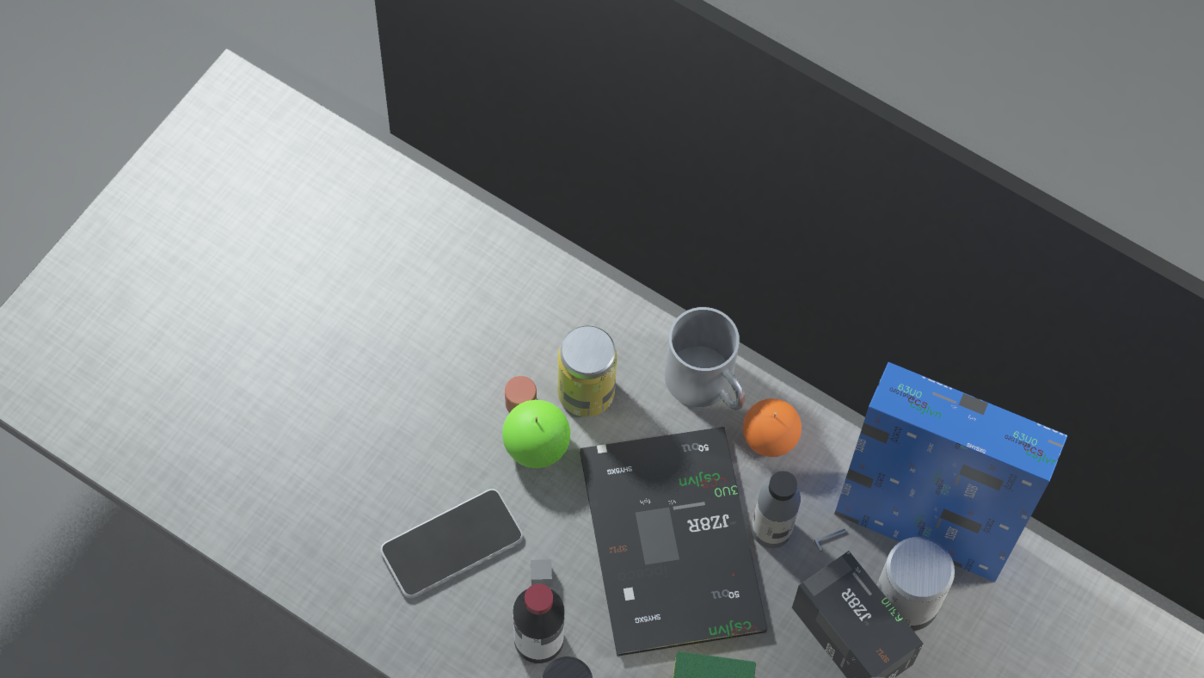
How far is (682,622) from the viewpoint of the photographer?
2514 mm

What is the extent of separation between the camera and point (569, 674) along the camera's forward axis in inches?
92.87

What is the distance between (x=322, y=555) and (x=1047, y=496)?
114.0 centimetres

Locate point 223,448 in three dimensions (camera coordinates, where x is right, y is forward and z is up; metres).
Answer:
(-0.435, 2.603, -0.126)

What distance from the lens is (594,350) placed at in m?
2.54

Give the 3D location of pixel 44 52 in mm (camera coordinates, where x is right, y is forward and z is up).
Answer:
(-878, 3570, 451)

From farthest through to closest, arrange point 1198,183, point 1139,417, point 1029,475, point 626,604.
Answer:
point 1198,183 > point 1139,417 > point 626,604 > point 1029,475

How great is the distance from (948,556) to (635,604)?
349mm

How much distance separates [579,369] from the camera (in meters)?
2.53

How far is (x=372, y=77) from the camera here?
356.4cm

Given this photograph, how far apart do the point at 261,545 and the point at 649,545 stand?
1.436ft

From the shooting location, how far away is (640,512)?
2569mm

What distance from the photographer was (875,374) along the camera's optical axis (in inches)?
126.10

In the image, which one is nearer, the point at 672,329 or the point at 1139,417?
the point at 672,329

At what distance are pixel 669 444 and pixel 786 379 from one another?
77.8 cm

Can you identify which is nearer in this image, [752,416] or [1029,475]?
[1029,475]

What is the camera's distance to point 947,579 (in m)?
2.44

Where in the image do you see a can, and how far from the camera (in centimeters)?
(917, 579), 243.8 centimeters
